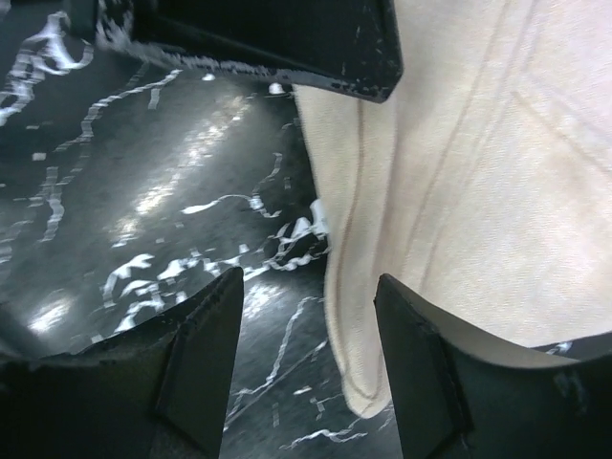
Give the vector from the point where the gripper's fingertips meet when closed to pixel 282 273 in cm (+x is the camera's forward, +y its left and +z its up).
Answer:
(5.3, 1.3, -0.2)

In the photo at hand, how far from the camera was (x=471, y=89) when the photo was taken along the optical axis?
174 millimetres

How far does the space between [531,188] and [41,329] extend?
28.1 cm

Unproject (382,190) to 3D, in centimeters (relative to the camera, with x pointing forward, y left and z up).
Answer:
(17.9, -3.5, 2.0)

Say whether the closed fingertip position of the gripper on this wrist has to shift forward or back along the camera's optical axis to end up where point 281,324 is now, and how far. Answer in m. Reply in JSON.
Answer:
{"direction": "forward", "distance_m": 0.058}

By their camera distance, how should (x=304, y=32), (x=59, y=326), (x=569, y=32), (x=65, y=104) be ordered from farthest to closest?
(x=59, y=326) > (x=65, y=104) > (x=569, y=32) > (x=304, y=32)

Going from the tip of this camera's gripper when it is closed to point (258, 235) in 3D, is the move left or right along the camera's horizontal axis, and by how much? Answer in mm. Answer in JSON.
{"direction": "left", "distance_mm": 25}

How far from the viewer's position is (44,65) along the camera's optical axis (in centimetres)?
19.1

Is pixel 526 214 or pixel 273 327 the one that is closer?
pixel 526 214

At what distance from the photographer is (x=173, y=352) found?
0.078m

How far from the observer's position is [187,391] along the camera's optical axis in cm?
8.6

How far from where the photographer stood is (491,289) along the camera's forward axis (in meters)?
0.178

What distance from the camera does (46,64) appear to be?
191 millimetres

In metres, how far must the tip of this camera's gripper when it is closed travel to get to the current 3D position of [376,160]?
0.068

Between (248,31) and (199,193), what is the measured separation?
128mm

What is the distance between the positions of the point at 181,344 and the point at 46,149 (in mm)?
176

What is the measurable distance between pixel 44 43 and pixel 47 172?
6.5 centimetres

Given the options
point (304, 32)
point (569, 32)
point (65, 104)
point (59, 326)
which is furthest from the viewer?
point (59, 326)

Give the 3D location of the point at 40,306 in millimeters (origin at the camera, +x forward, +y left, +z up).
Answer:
(214, 156, -42)

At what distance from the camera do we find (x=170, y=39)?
7.2 cm

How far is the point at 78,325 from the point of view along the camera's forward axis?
21.5 cm

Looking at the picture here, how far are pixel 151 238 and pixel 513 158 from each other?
0.630 feet

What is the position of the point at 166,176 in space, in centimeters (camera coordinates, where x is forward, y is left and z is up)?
(19.7, 7.5, 3.0)

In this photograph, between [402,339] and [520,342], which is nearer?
[402,339]

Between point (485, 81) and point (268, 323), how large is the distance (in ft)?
0.537

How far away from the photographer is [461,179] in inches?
7.15

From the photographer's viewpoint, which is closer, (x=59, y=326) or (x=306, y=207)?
(x=306, y=207)
